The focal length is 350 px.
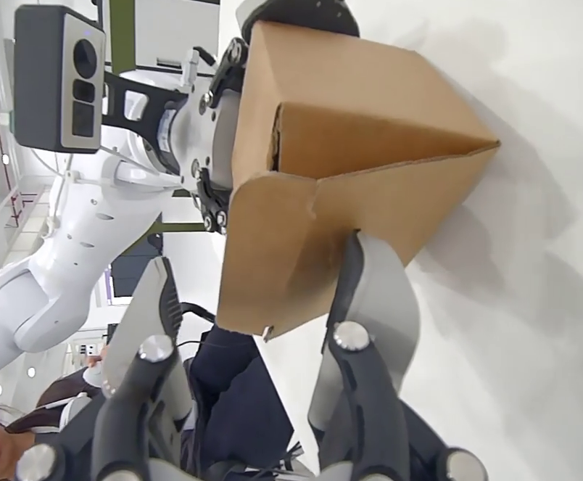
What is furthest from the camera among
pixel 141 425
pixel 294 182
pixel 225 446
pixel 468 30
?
pixel 225 446

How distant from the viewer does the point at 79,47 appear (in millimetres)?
156

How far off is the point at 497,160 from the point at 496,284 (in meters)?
0.050

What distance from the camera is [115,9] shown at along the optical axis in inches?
27.15

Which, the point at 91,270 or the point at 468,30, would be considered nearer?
the point at 468,30

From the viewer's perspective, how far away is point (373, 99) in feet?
0.391

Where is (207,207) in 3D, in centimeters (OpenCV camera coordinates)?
(-5.0, -2.1, 19.9)

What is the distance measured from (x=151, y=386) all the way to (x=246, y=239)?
5.5 cm

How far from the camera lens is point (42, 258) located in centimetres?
36.8

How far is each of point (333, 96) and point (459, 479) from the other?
4.15 inches

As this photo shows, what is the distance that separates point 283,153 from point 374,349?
0.064m

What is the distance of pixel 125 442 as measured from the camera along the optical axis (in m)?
0.060

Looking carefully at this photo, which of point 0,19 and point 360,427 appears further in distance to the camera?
point 0,19

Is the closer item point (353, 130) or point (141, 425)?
point (141, 425)

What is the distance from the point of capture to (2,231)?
5703 millimetres

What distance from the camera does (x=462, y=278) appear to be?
0.520 feet

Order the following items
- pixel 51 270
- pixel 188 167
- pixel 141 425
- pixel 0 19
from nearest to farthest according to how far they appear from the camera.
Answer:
pixel 141 425 → pixel 188 167 → pixel 51 270 → pixel 0 19

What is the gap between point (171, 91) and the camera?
0.708ft

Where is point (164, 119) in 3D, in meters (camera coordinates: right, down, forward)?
(-0.081, -0.078, 0.215)

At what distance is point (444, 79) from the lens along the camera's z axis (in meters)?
0.157

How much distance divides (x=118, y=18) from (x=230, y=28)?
0.421 metres

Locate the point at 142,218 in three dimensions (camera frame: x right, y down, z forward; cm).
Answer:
(-15.7, -2.5, 34.9)

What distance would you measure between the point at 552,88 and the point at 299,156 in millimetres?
91
